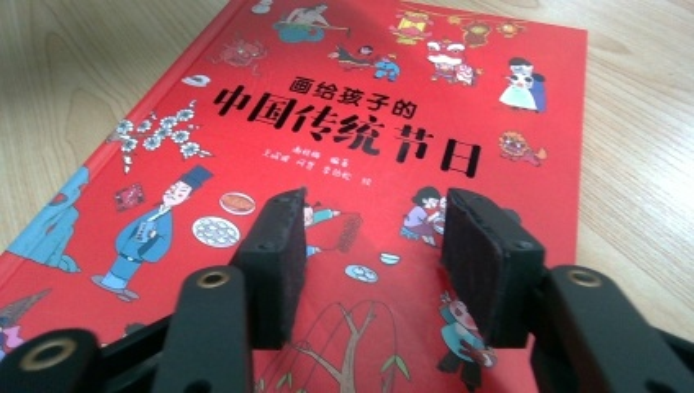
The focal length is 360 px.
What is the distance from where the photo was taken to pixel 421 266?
10.9 centimetres

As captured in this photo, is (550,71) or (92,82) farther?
(92,82)

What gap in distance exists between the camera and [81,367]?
0.155ft

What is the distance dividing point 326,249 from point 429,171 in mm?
46

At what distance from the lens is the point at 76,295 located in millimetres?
109

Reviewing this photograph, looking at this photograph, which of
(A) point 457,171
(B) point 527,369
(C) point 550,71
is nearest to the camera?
(B) point 527,369

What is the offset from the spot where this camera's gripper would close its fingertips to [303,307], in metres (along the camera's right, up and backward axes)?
(-0.021, -0.026, 0.008)

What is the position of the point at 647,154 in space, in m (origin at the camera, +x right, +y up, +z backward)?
(0.118, 0.016, -0.138)

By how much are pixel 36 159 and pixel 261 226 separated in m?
0.14

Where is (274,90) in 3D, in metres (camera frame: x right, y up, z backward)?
(-0.031, 0.045, -0.151)

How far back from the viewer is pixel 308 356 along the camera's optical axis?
0.10 meters

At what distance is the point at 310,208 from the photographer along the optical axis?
0.12 metres

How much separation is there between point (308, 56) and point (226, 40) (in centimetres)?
4.4

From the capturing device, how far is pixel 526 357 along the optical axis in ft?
0.31

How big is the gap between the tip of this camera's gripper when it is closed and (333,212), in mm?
15

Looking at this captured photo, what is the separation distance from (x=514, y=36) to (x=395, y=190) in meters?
0.10

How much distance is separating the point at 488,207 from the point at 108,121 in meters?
0.17

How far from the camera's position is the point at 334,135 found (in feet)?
0.45

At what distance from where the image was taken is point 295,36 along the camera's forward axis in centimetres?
17.0

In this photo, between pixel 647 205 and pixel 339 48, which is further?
pixel 339 48

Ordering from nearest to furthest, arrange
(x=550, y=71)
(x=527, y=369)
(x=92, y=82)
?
(x=527, y=369)
(x=550, y=71)
(x=92, y=82)

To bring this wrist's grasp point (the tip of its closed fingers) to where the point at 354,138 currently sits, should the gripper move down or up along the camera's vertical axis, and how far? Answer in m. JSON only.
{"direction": "up", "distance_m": 0.029}

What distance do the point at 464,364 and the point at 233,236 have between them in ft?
0.26

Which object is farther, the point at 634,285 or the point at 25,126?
the point at 25,126

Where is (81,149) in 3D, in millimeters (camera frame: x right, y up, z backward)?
(-117, 20, -155)

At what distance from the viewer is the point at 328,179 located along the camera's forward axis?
0.416ft

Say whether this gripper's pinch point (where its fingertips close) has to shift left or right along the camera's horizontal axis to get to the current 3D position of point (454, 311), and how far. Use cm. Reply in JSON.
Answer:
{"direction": "right", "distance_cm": 2.2}
